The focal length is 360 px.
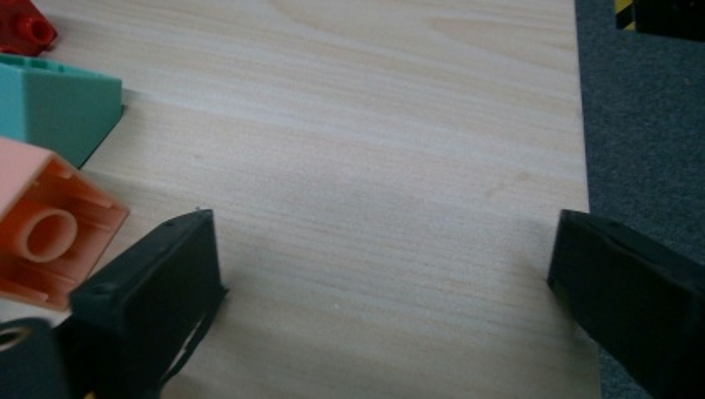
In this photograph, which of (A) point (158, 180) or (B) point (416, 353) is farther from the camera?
(A) point (158, 180)

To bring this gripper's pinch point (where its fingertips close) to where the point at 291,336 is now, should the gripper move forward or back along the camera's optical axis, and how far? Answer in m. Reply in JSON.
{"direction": "back", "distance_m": 0.020}

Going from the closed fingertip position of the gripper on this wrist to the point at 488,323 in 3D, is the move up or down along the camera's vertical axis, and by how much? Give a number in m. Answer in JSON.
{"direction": "down", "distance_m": 0.024}

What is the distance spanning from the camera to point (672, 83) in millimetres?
951

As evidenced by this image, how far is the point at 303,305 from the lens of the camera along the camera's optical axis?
96 mm

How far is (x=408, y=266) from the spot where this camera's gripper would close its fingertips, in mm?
17

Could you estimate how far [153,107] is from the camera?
12.8 centimetres

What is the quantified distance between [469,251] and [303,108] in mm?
73

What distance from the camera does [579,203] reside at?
11.0cm

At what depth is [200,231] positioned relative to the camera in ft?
0.249

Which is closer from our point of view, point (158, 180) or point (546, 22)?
point (158, 180)

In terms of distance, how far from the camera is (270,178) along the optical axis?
4.49 inches

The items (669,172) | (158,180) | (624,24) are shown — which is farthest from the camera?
(624,24)

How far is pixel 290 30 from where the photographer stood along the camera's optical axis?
5.74 inches

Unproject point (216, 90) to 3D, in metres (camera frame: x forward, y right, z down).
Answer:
(0.131, -0.049, -0.040)

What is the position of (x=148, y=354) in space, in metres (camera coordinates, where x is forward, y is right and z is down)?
(0.061, -0.034, 0.026)

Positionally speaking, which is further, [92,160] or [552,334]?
[92,160]

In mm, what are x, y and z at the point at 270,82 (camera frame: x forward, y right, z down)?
(133, -30, -44)

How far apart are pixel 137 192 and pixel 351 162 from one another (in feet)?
0.223

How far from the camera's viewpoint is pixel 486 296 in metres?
0.097

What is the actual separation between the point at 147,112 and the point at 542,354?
144 mm

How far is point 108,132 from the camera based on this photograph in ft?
0.400

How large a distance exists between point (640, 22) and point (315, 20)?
132.5cm

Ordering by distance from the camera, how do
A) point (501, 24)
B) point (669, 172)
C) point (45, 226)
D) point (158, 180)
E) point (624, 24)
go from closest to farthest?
1. point (45, 226)
2. point (158, 180)
3. point (501, 24)
4. point (669, 172)
5. point (624, 24)

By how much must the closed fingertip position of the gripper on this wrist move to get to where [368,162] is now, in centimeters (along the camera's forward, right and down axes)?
(0.4, -0.3, -2.1)

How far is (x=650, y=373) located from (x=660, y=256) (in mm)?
21

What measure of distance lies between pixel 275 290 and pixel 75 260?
56 mm
